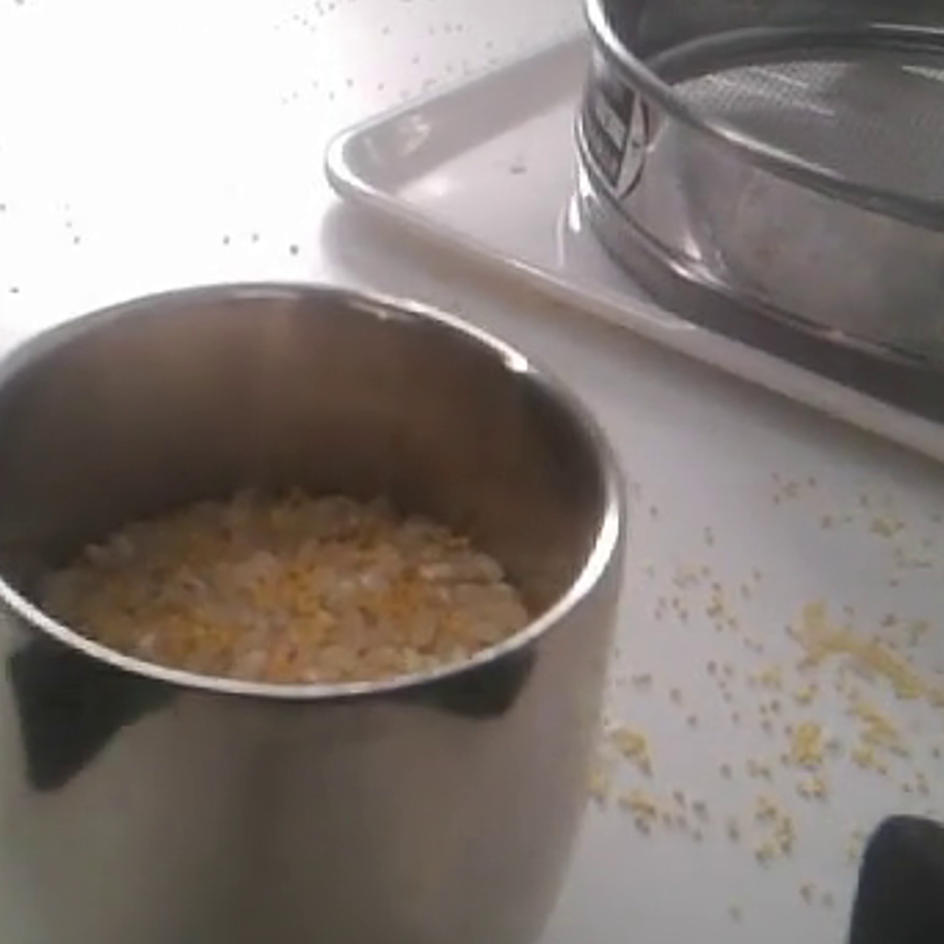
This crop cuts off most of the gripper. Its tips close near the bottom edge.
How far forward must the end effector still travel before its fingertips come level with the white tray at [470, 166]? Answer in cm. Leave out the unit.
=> 29
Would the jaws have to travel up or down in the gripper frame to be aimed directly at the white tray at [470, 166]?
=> up
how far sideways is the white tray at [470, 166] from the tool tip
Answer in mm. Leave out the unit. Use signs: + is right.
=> +38
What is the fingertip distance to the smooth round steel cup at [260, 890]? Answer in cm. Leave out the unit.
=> 1
